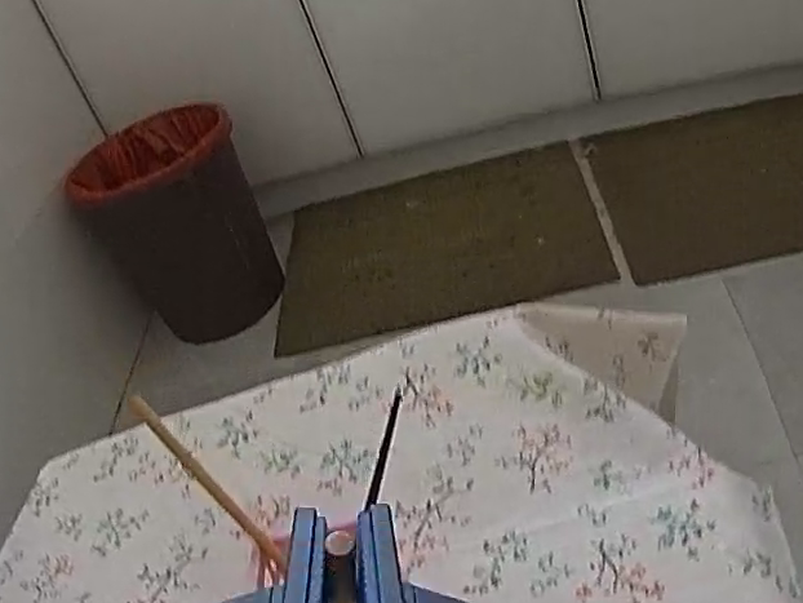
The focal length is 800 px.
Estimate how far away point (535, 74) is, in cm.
118.0
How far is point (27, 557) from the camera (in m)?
0.634
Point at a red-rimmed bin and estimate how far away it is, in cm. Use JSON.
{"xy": [165, 195], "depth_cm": 103.0}
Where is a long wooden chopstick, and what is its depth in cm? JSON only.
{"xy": [266, 545], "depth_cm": 43.7}
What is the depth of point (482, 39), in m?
1.144
